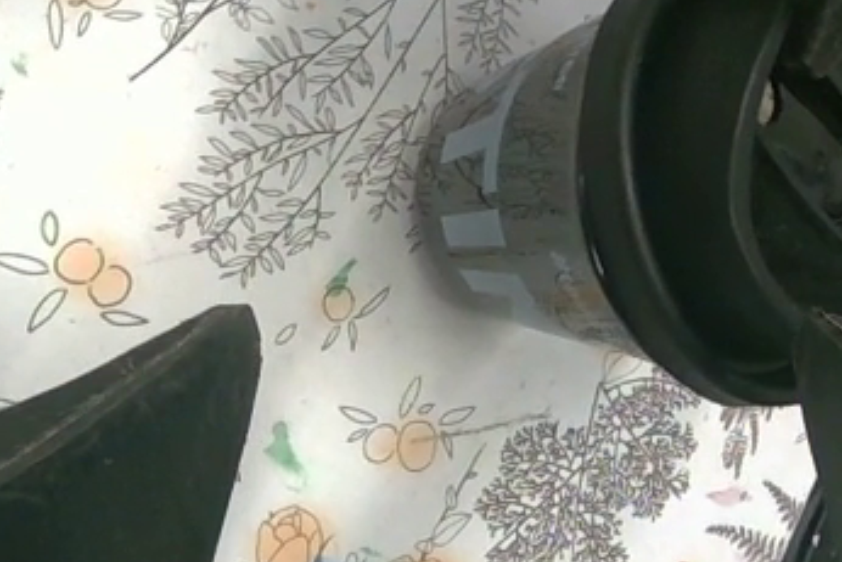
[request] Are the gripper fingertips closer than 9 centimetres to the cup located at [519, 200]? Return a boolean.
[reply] True
